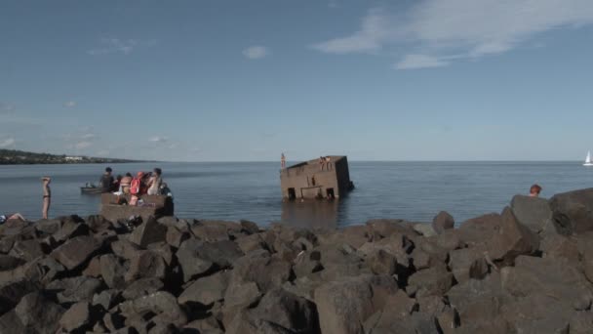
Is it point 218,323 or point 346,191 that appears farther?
point 346,191

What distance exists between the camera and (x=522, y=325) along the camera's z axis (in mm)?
5102

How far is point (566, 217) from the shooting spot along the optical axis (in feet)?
25.4

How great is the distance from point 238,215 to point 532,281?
78.6 ft

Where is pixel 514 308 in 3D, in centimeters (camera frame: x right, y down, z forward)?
(225, 145, 552)

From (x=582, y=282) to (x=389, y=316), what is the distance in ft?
8.36

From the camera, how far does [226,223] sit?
35.9 feet

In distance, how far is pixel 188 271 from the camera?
23.3 feet

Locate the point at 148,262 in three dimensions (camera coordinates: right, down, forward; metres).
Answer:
(-1.93, 1.24, 7.00)

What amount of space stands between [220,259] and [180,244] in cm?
107

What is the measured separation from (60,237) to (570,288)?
26.1 feet

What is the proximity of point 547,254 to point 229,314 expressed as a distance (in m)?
4.02

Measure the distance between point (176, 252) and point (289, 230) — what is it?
2.43 m

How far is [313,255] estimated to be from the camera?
7.33 m

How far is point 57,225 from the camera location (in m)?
10.5

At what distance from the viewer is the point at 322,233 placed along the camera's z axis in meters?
9.89

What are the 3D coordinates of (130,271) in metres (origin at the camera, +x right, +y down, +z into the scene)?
(-2.15, 1.35, 6.91)

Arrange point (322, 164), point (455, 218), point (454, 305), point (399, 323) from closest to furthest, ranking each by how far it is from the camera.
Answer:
point (399, 323), point (454, 305), point (455, 218), point (322, 164)

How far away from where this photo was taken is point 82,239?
8.05 metres

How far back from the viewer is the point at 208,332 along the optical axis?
5.42 m

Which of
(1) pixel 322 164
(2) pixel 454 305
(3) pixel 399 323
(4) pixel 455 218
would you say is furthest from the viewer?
(1) pixel 322 164

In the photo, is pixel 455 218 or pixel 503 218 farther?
pixel 455 218

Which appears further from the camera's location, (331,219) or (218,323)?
(331,219)
